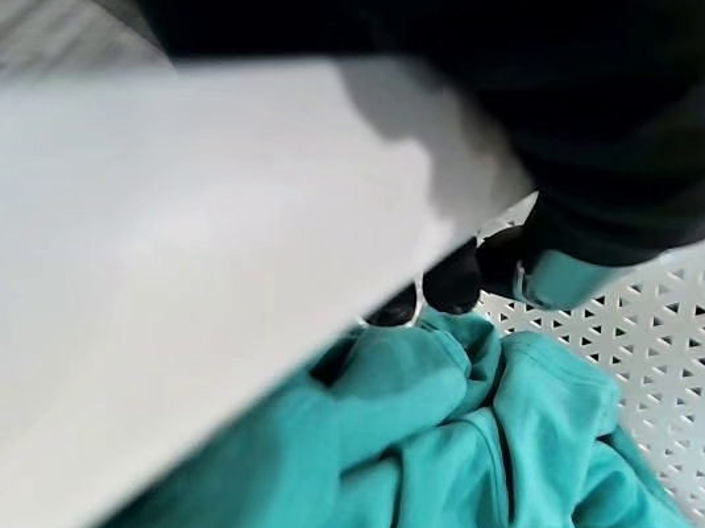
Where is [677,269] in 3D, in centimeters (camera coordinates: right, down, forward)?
(16.7, 0.3, 20.6)

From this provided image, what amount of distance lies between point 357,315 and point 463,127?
36mm

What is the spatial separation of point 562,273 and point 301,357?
6.2 centimetres

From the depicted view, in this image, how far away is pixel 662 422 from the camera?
0.230 m

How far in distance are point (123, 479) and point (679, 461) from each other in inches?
11.81

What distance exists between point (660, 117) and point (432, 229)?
0.034 meters

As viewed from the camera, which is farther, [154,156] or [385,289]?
[385,289]

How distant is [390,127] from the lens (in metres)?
0.063

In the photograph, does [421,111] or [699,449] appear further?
[699,449]

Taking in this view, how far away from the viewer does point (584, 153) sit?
64 mm

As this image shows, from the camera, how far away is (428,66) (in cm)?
6.4

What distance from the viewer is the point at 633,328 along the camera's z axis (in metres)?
0.224

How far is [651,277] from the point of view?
0.694 feet

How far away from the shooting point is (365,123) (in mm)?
61

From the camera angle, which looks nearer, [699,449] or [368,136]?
[368,136]

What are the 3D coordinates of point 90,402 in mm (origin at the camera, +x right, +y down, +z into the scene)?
(-28, 15, 45)

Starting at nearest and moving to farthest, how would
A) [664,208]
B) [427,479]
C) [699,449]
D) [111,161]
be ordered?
[111,161] < [664,208] < [427,479] < [699,449]

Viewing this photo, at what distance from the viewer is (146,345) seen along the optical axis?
0.048 m

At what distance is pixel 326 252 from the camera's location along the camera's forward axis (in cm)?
6.1

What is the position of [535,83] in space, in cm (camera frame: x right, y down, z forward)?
(2.6, -2.5, 5.7)

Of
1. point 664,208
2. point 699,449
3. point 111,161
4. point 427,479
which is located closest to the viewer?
point 111,161

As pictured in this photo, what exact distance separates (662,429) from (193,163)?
0.290 meters

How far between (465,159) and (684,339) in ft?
0.720
